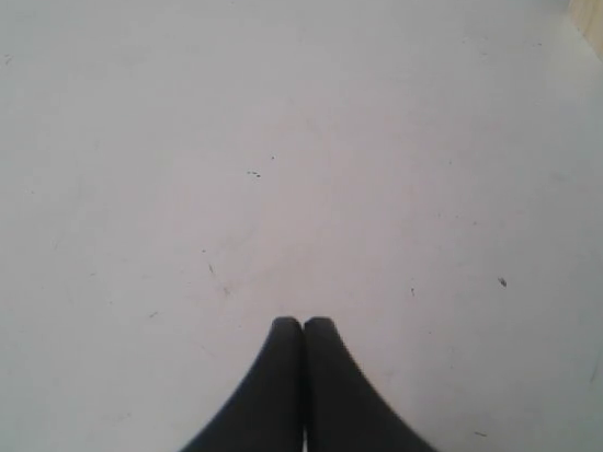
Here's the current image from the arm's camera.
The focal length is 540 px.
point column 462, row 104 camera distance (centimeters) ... 35.0
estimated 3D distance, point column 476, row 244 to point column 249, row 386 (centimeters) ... 21.2
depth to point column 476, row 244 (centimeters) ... 27.5
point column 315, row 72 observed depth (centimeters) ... 39.2
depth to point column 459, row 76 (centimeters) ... 37.0
